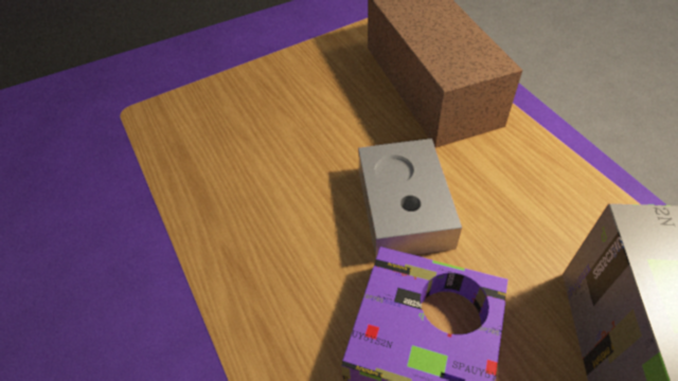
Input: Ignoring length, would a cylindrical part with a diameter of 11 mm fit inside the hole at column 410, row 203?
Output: Yep.
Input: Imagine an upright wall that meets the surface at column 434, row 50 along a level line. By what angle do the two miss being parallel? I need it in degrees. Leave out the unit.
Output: 90
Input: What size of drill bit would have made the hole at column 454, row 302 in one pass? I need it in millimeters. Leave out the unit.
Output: 51
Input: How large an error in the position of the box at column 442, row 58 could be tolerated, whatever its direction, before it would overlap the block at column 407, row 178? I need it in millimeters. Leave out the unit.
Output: 21
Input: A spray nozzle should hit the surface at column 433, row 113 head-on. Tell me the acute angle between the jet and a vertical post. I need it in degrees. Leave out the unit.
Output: 90
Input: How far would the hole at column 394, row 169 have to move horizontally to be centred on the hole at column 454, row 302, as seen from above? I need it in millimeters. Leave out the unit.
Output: 138
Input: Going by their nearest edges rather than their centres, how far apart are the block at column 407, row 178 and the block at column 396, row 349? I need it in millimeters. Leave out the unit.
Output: 7
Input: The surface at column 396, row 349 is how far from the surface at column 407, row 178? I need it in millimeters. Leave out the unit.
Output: 162
